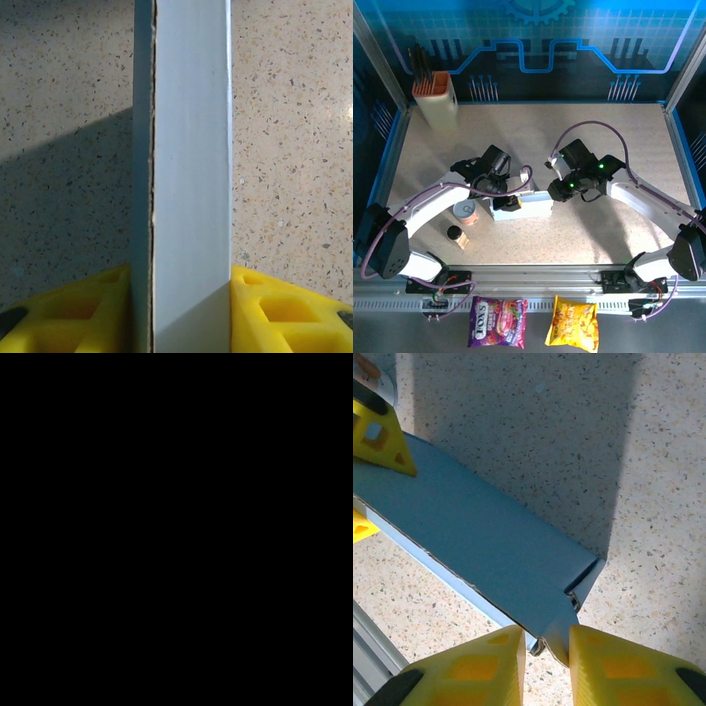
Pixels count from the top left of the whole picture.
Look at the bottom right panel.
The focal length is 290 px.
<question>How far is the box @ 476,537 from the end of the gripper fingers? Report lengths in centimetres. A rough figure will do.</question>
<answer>6 centimetres</answer>
